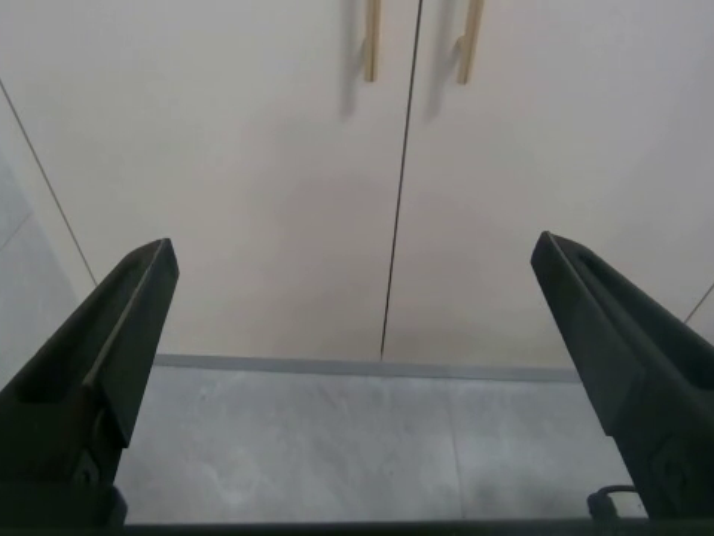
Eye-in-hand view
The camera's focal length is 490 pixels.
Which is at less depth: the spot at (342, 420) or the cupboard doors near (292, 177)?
The cupboard doors near (292, 177).
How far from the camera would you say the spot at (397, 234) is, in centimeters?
56.1 centimeters.
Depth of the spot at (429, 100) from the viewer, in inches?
17.7 inches.
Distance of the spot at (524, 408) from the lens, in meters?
0.815 meters.
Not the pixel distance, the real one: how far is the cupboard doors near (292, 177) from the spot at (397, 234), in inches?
5.4 inches.
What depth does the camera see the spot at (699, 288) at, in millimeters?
623 millimeters.
